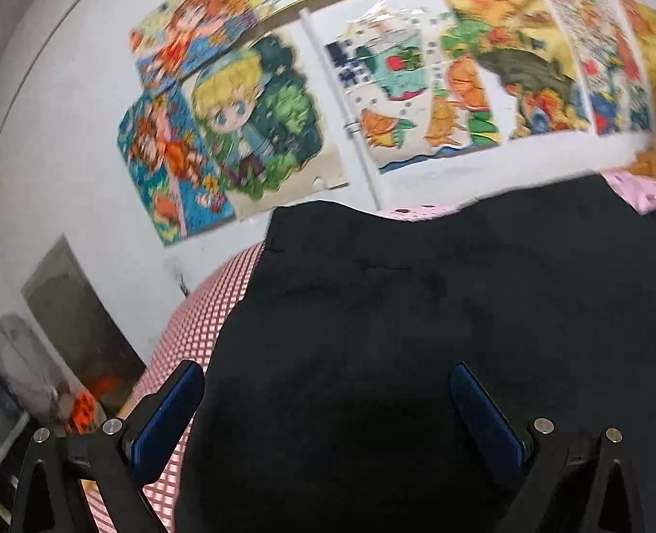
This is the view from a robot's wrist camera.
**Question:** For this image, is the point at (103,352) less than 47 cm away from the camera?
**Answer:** No

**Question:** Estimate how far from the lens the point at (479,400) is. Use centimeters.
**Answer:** Roughly 8.1 cm

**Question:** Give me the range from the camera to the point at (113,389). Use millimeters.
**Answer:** Roughly 1185 mm

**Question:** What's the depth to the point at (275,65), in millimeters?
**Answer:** Roughly 468 mm

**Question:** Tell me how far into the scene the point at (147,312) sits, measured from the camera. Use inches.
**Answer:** Roughly 32.6 in

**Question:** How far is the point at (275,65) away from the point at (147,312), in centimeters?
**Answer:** Roughly 80.6 cm

